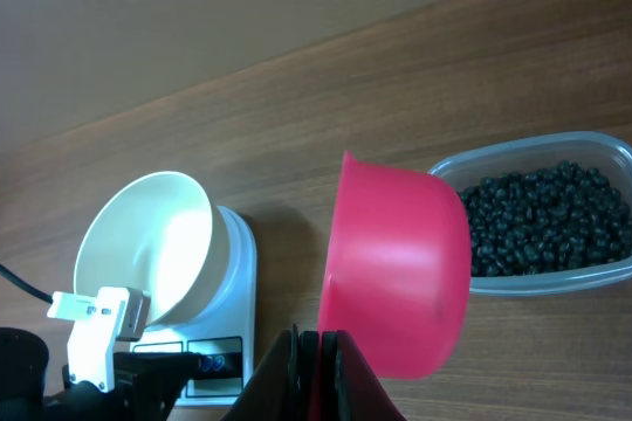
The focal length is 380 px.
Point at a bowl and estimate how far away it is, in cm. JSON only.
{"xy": [589, 147], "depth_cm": 29.0}
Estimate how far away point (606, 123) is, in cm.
35.8
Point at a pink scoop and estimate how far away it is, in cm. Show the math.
Position in the image: (396, 285)
Edges: (328, 259), (468, 280)
Size in the image = √((468 − 328)² + (280 − 259)²) = 142 px
Real size ≈ 4.3 cm
Distance = focal length × real size / size in the image = 380 × 4.3 / 142 = 11.5 cm
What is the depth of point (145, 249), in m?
0.440
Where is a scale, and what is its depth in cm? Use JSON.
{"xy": [217, 337], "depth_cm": 38.5}
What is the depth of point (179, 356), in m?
0.355
